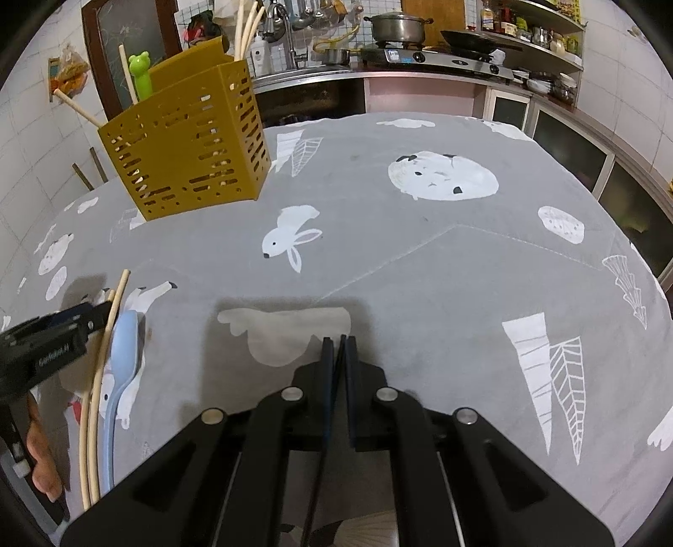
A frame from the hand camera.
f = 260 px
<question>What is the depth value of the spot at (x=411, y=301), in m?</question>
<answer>In camera coordinates, the spot at (x=411, y=301) has a depth of 0.143m.</answer>
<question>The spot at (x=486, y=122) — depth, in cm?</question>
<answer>The spot at (x=486, y=122) appears at a camera distance of 31.5cm.</answer>
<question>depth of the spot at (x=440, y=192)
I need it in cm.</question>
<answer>Looking through the camera, the spot at (x=440, y=192) is about 20.3cm away.</answer>
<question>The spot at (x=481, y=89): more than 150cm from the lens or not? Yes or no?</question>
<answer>No.</answer>
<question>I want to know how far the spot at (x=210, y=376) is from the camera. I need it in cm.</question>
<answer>The range from the camera to the spot at (x=210, y=376) is 12.4cm.</answer>
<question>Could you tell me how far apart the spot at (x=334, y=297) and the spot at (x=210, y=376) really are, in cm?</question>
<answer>The 3D distance between the spot at (x=334, y=297) and the spot at (x=210, y=376) comes to 8.5cm.</answer>
